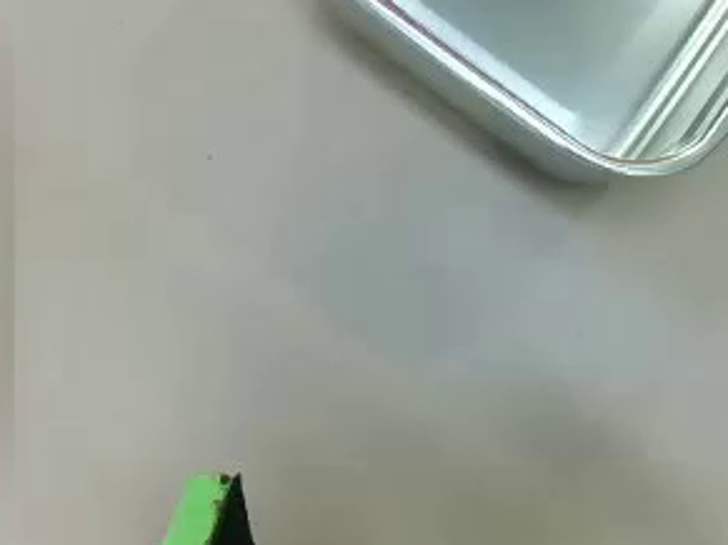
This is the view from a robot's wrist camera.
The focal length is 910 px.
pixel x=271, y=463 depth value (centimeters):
24.7
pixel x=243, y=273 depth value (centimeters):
25.1
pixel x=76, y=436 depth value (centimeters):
24.5
